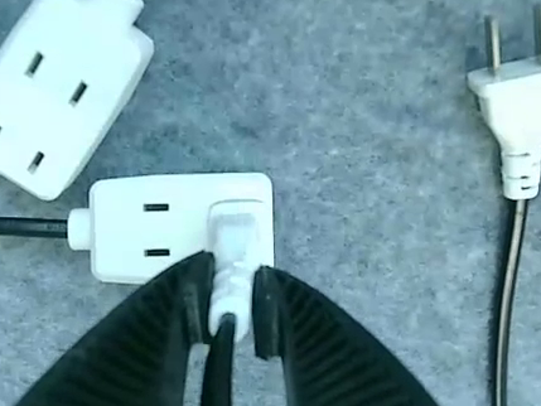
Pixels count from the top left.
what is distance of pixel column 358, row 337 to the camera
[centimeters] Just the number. 10.5
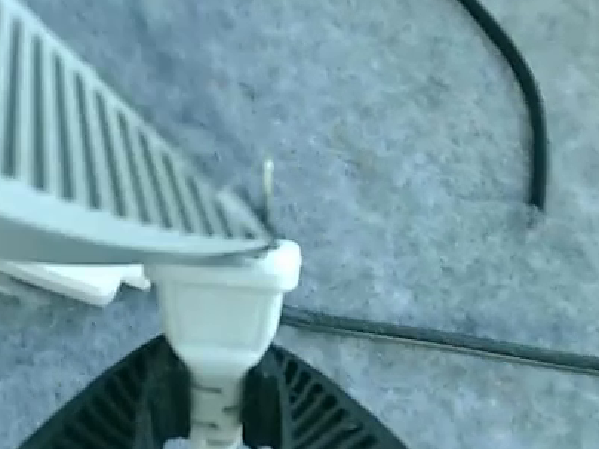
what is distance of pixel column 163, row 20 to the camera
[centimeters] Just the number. 21.5
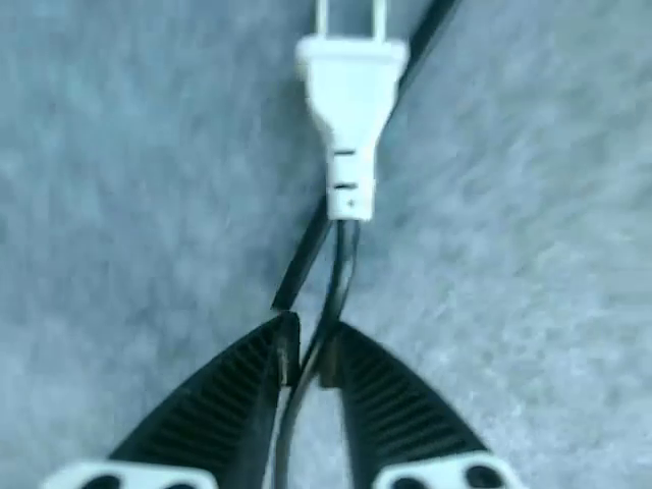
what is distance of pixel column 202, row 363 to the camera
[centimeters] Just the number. 13.3
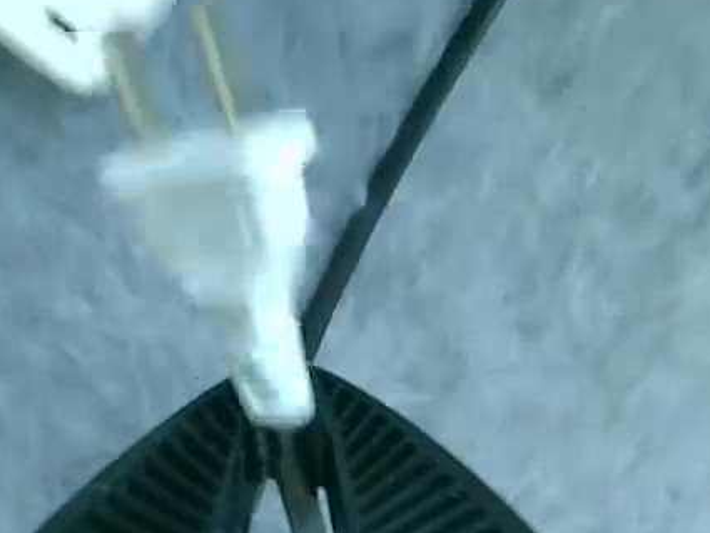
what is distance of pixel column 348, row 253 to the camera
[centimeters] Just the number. 16.1
